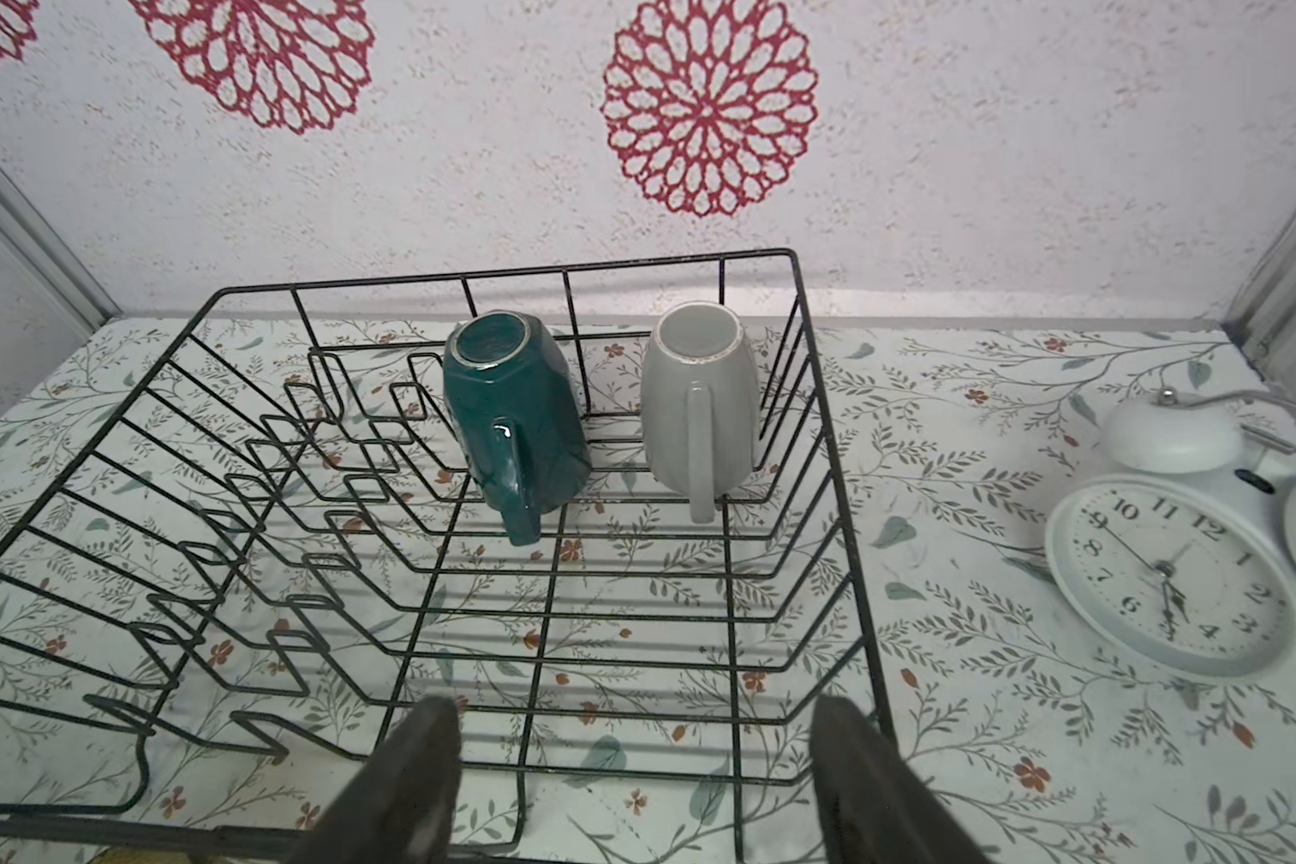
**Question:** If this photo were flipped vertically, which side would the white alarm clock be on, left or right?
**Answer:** right

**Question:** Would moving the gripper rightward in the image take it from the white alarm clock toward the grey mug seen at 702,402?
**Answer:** no

